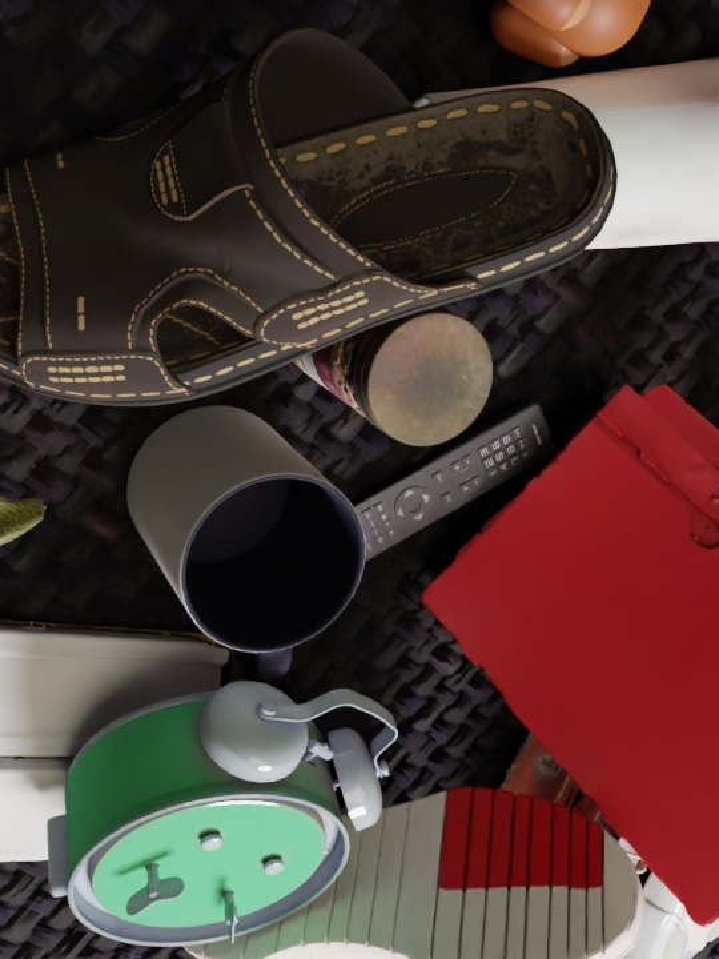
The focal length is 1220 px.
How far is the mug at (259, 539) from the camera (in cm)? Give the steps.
Edge pixels: (148, 435), (334, 621)
Physical span ≈ 11.6 cm
Span in pixels = sqrt((334 - 148)^2 + (621 - 435)^2) = 263 px
Distance from the camera = focal length * physical span / span in pixels = 1220 * 11.6 / 263 = 53.8 cm
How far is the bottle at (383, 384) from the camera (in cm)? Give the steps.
Edge pixels: (297, 364), (493, 364)
Physical span ≈ 8.5 cm
Span in pixels = 493 - 297 = 196 px
Distance from the camera = focal length * physical span / span in pixels = 1220 * 8.5 / 196 = 52.9 cm
